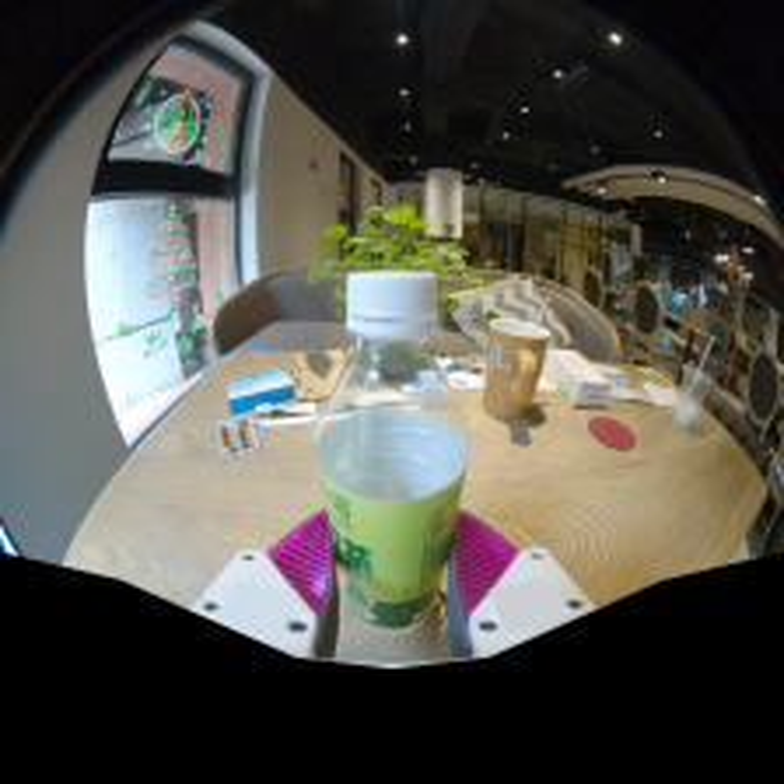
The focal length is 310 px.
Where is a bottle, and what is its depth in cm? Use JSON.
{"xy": [393, 435], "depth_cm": 8.6}
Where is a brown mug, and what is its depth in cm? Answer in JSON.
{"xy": [516, 348], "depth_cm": 36.7}
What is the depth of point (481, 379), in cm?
53.7
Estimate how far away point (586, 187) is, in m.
4.02
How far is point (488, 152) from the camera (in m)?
3.77
